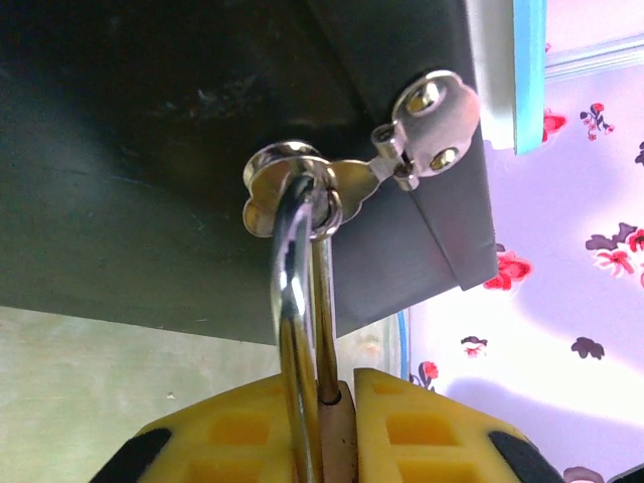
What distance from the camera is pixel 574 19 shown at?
633 mm

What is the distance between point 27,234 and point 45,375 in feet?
0.232

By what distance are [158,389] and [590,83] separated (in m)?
0.835

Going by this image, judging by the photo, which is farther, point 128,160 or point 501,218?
point 501,218

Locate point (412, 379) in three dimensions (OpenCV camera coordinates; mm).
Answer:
(159, 245, 695)

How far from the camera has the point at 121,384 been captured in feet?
0.532

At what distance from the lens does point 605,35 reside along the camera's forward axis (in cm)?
66.3

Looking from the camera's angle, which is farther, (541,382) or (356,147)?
(541,382)

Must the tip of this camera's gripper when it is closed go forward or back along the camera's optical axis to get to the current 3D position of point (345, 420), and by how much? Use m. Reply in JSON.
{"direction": "back", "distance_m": 0.024}

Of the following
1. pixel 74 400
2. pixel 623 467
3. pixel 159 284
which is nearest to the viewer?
pixel 159 284

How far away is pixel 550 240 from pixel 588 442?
1.012 ft

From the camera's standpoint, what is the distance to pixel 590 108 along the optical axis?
68.9cm

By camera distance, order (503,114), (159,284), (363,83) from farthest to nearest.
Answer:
(503,114) > (159,284) > (363,83)

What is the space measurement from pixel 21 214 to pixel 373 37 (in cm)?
8.2

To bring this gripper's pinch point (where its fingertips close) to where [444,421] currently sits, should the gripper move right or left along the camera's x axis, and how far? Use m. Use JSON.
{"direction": "right", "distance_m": 0.020}

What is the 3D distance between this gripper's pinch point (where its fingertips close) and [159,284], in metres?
0.062

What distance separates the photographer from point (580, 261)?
63.8cm

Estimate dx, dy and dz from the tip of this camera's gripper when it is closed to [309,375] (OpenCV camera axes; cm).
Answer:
(-0.3, -1.1, -4.1)

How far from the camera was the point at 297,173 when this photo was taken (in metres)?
0.067

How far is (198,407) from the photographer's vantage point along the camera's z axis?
0.071 m

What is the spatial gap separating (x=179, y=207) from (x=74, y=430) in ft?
0.365

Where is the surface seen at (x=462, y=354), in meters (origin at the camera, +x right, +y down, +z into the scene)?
(0.239, 0.194, 0.672)

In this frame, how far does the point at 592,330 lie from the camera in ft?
1.991

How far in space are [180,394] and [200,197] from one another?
0.142m

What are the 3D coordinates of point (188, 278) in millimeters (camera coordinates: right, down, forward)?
(-41, 12, 123)

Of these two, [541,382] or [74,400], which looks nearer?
[74,400]

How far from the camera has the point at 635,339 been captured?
1.914ft
